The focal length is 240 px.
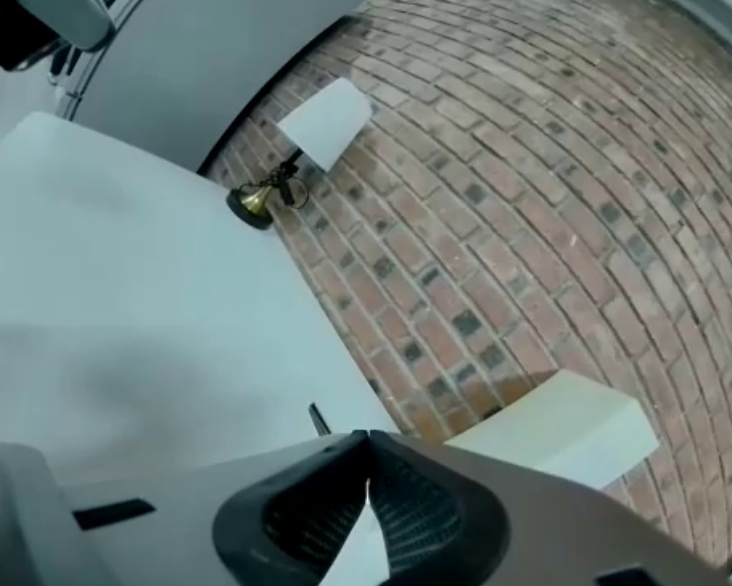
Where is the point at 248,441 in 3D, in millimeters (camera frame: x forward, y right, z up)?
(217, -126, -158)

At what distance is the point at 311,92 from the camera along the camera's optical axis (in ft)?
2.21

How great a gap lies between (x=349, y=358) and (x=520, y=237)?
41.3 centimetres

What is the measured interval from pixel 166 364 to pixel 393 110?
0.69m

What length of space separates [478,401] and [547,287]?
0.801ft

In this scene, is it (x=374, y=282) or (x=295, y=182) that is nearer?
(x=374, y=282)

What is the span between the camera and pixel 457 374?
0.42 m

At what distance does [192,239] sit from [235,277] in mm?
101

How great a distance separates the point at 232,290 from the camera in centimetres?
36.1

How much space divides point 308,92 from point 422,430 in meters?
1.02

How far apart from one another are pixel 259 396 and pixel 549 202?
1.891 feet

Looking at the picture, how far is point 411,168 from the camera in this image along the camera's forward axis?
1.658ft

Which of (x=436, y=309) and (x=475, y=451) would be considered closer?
(x=475, y=451)

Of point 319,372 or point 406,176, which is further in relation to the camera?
point 406,176

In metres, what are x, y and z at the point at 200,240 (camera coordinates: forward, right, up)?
(0.371, -0.286, 0.094)

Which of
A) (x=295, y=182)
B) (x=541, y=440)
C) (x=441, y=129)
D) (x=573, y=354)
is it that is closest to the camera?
(x=541, y=440)

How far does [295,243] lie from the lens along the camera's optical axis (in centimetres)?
61.6

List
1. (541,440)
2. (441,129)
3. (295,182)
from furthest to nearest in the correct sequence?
(295,182)
(441,129)
(541,440)

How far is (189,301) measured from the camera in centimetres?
27.8

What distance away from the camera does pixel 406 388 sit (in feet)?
1.51

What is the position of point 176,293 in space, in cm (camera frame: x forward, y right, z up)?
(26.9, -24.6, 0.2)

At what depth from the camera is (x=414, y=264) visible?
0.48 meters

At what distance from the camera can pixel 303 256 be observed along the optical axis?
1.966ft
